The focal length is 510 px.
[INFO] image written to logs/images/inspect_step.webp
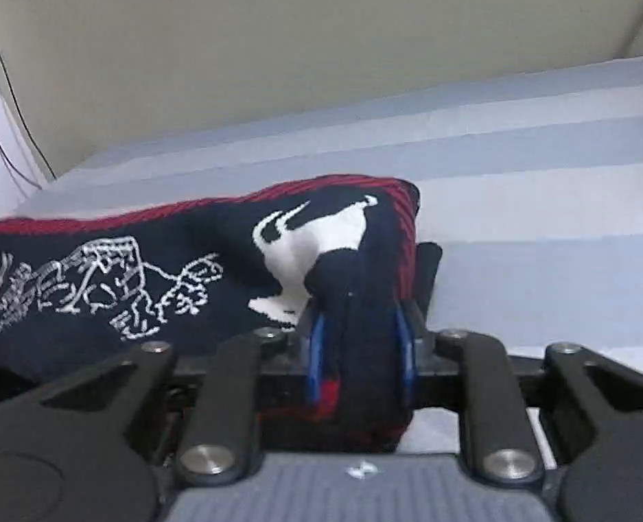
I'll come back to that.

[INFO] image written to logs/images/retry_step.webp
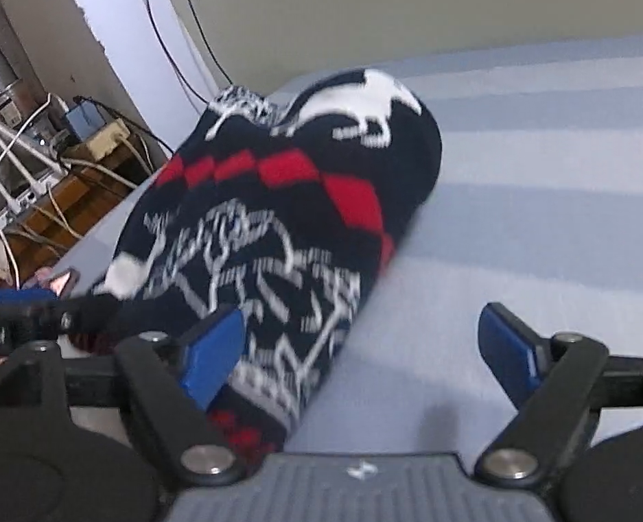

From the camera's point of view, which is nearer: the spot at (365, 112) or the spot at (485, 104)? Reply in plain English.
Should be the spot at (365, 112).
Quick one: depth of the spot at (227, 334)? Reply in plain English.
Roughly 5.0 inches.
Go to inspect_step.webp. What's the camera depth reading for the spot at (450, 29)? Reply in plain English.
Somewhere near 14.7 inches.
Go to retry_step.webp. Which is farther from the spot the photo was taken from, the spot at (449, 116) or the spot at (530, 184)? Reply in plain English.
The farther one is the spot at (449, 116).
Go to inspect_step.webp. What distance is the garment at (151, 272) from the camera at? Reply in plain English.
8.8 inches or so.
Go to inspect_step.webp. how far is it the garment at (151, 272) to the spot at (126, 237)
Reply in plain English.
Best guess: 1.8 inches.
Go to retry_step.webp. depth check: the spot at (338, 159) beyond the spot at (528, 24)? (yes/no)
no
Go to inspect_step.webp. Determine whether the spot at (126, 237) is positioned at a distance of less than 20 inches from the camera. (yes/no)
yes
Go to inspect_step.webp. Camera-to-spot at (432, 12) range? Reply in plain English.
It's about 14.5 inches away.
